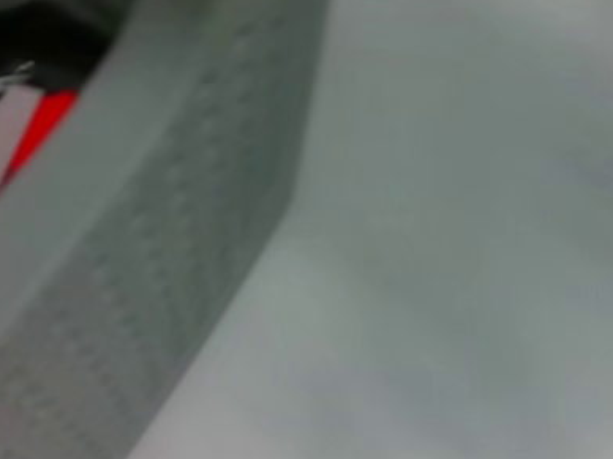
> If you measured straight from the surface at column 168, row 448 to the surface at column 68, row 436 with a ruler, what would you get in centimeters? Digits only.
7.4
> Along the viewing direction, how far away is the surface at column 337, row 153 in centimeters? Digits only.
28.6
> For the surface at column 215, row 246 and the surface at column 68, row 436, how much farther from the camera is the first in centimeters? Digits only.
2.8
